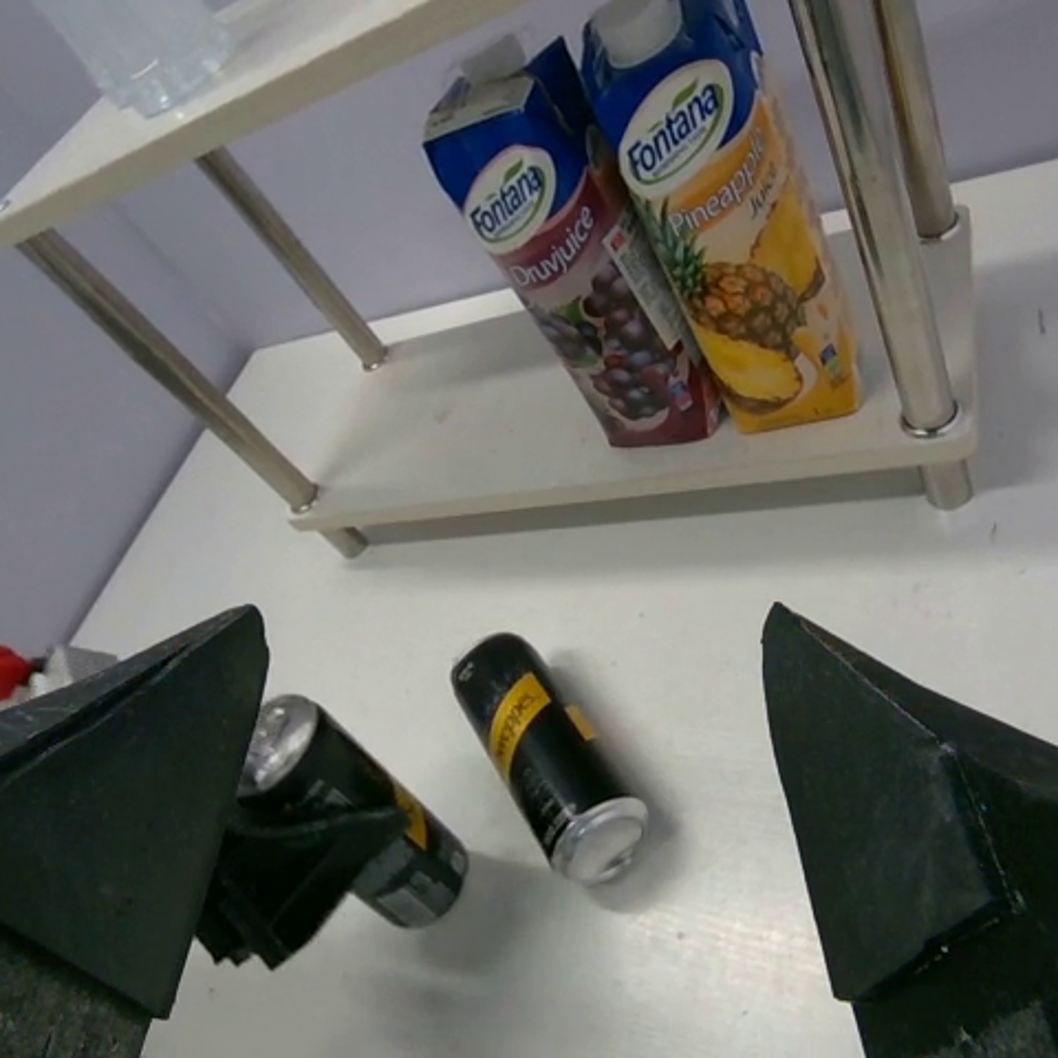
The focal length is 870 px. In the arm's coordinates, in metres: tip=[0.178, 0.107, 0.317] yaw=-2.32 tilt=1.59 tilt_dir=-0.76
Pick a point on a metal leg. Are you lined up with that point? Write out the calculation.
Metal leg: pixel (876, 199)
Going straight down, the gripper lands at: (892, 1007)
Gap right in the image ~ 0.098 m
Gap up in the image ~ 0.248 m
Image right, in the arm's axes = (cos(yaw), sin(yaw)) = (cos(-2.32), sin(-2.32)) = (-0.681, -0.732)
Image up, in the arm's axes = (-sin(yaw), cos(yaw)) = (0.732, -0.681)
Move = gap right * image right + gap up * image up = 0.098 * (-0.681, -0.732) + 0.248 * (0.732, -0.681) = (0.115, -0.241) m
Target = tip + move = (0.178, 0.107) + (0.115, -0.241) = (0.293, -0.134) m
Distance to move = sqrt(0.115**2 + (-0.241)**2) = 0.267 m
Lined up (within 0.02 m)? 0.267 >= 0.02, so no
